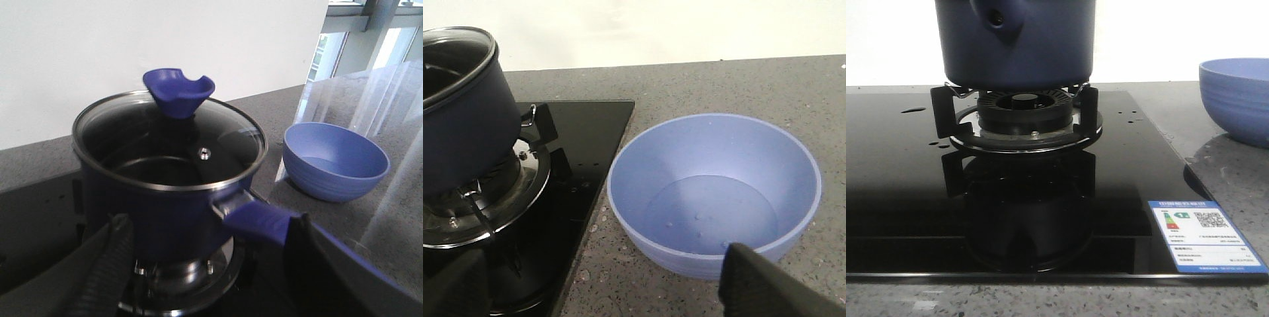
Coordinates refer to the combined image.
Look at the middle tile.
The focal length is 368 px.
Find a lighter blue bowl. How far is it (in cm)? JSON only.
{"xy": [714, 193], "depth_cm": 33.2}
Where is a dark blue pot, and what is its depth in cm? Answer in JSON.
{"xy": [435, 143], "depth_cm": 29.4}
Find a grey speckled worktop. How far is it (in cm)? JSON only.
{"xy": [725, 83], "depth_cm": 48.5}
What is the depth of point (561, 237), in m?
0.34
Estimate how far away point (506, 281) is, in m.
0.32
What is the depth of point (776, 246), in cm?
21.8
